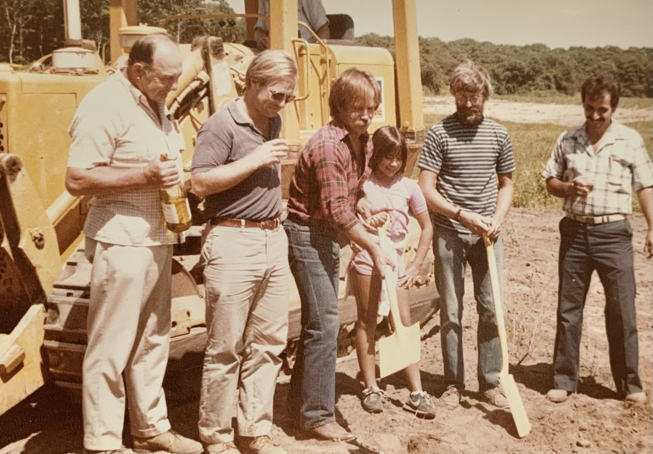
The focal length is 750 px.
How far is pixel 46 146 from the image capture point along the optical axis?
420cm

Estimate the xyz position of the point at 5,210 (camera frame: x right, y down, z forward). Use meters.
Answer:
(-1.56, -0.08, 3.63)

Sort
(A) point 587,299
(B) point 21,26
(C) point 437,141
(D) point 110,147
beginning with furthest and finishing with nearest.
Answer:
(B) point 21,26
(A) point 587,299
(C) point 437,141
(D) point 110,147

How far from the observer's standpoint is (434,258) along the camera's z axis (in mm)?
4715

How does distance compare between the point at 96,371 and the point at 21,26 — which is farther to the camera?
the point at 21,26

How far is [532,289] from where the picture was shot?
6.84 meters

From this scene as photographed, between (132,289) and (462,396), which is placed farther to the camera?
(462,396)

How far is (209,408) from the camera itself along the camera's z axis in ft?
11.2

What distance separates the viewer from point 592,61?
33.3 meters

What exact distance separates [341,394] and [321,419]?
2.69ft

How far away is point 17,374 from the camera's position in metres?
3.54

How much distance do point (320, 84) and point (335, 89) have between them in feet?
5.51

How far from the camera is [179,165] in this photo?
11.0ft

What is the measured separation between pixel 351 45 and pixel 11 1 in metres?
26.6

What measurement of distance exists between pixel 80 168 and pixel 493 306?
2.45m

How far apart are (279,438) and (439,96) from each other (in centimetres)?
1462

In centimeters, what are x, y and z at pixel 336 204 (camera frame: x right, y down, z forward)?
(5, -10, 348)

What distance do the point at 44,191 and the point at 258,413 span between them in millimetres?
1818

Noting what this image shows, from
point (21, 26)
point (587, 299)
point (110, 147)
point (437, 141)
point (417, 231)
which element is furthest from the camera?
point (21, 26)

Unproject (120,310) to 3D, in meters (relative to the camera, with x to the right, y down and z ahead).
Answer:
(-0.90, 0.36, 3.24)

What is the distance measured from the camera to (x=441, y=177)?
169 inches

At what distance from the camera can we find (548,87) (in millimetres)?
37812

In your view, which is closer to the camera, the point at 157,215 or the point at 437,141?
the point at 157,215
